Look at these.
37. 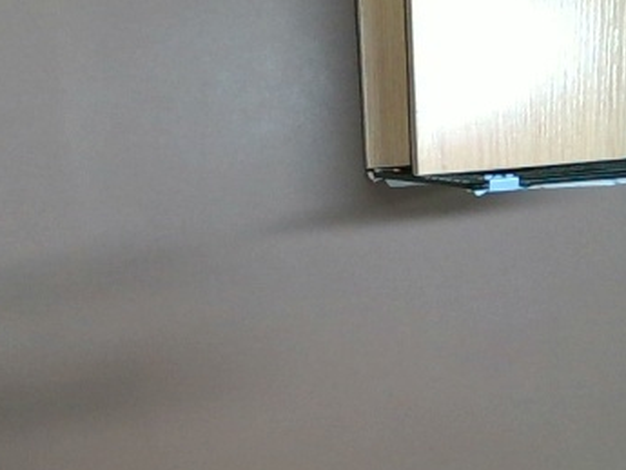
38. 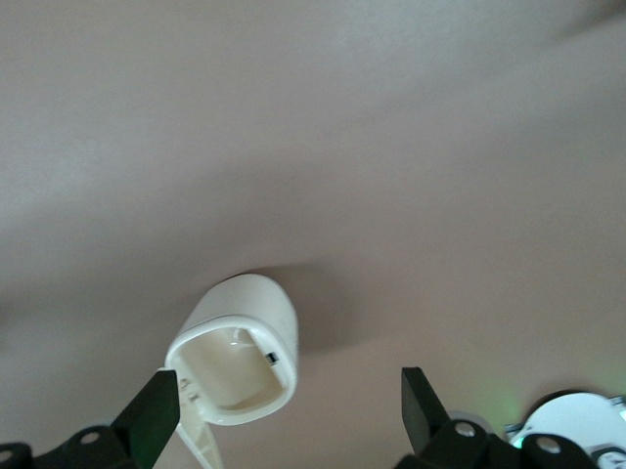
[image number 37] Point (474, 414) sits 66.0 cm from the camera.
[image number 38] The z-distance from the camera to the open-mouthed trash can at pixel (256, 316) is 39.4 cm.
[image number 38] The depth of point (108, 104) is 43.4 cm.
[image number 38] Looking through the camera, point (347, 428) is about 60.7 cm away.
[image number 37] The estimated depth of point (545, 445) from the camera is 67.2 cm.
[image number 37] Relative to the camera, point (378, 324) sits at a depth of 63.8 cm.
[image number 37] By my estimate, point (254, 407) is 63.0 cm from the camera.
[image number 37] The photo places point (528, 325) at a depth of 65.8 cm.
